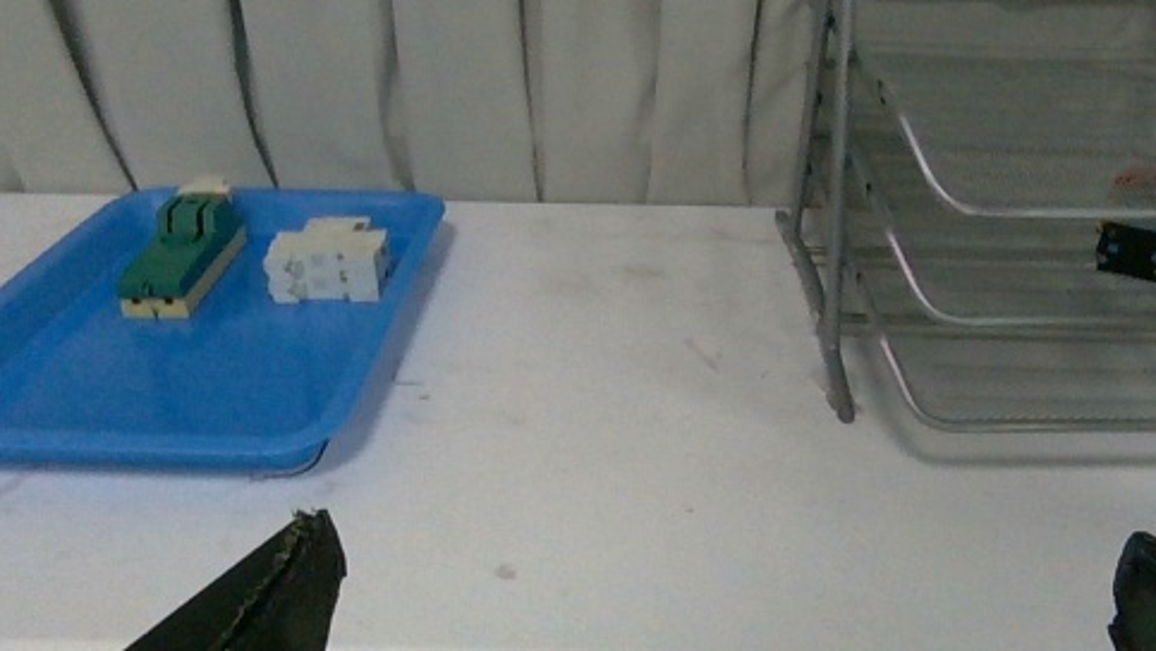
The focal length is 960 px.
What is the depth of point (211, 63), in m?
0.699
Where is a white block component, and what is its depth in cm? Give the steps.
Position in the image: (331, 259)
Edges: (264, 261), (386, 258)
Size in the image = √((386 - 264)² + (261 - 258)²) = 122 px
Actual size ≈ 8.3 cm
Distance = focal length × actual size / size in the image = 960 × 8.3 / 122 = 65.3 cm
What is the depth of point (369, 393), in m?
0.559
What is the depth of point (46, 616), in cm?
41.7
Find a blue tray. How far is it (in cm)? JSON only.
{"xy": [44, 379], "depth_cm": 57.2}
